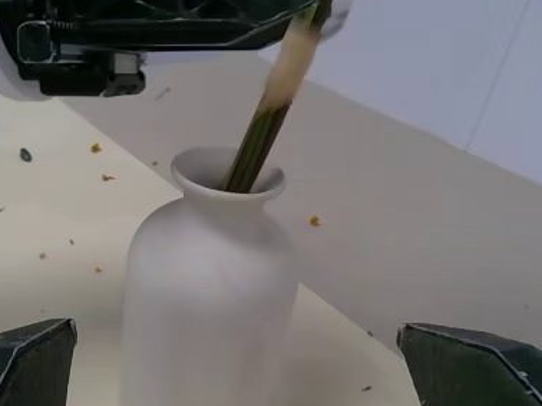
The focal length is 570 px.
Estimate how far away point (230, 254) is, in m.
0.22
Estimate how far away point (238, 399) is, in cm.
25.4
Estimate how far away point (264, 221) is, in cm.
23.2
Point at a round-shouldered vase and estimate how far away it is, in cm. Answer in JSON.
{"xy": [208, 339], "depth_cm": 23.0}
